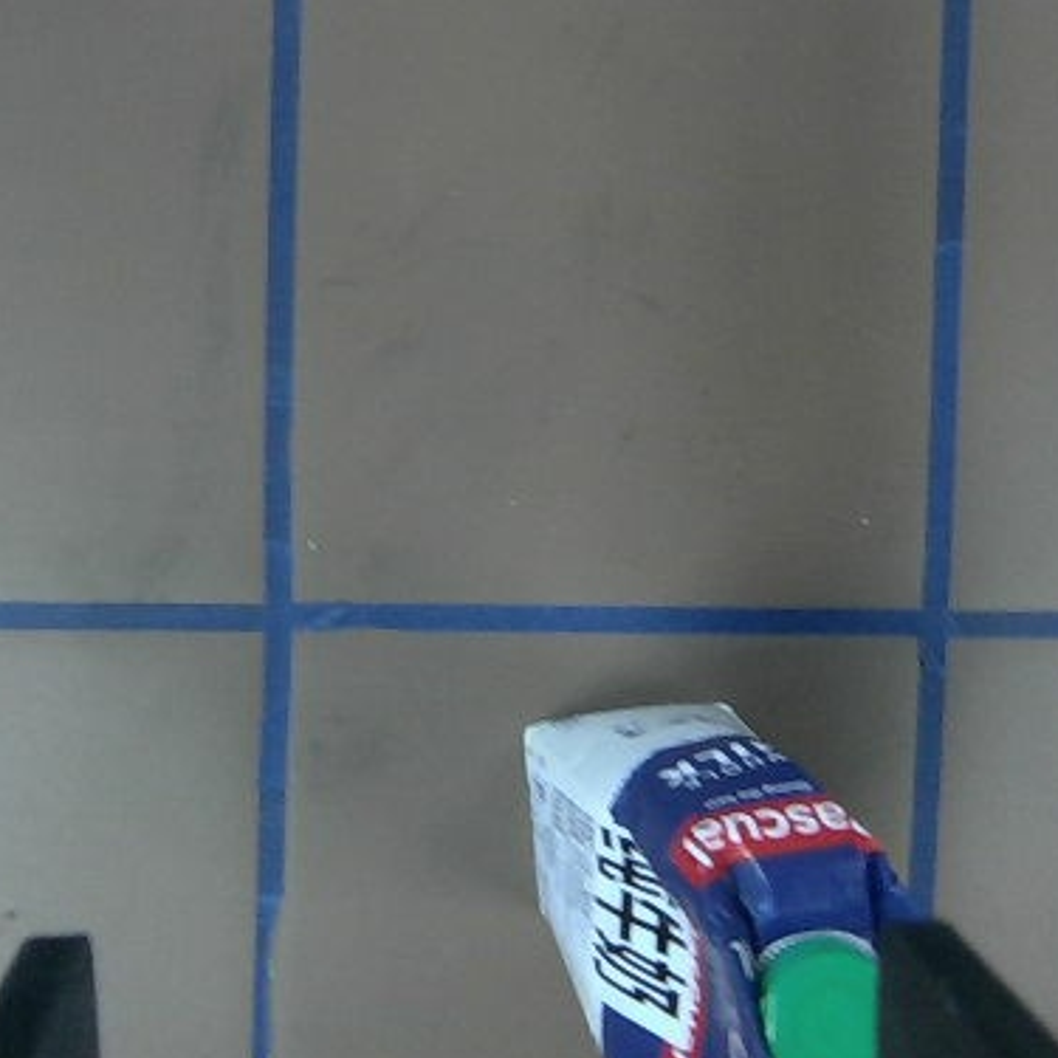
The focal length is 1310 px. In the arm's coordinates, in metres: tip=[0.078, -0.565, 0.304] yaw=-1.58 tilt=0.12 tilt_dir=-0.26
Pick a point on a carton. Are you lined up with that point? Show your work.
Carton: at (715, 923)
Where the gripper would land: (393, 648)
Error right in the picture ~ 0.066 m
Error up in the picture ~ -0.042 m
Picture right, in the arm's axes = (cos(yaw), sin(yaw)) = (cos(-1.58), sin(-1.58)) = (-0.009, -1.000)
Picture up, in the arm's axes = (-sin(yaw), cos(yaw)) = (1.000, -0.009)
Move = error right * picture right + error up * picture up = 0.066 * (-0.009, -1.000) + (-0.042) * (1.000, -0.009) = (-0.043, -0.066) m
Goal = tip + move = (0.078, -0.565) + (-0.043, -0.066) = (0.035, -0.631) m
Distance to move = sqrt((-0.043)**2 + (-0.066)**2) = 0.079 m
Lined up (within 0.02 m)? 0.079 >= 0.02, so no
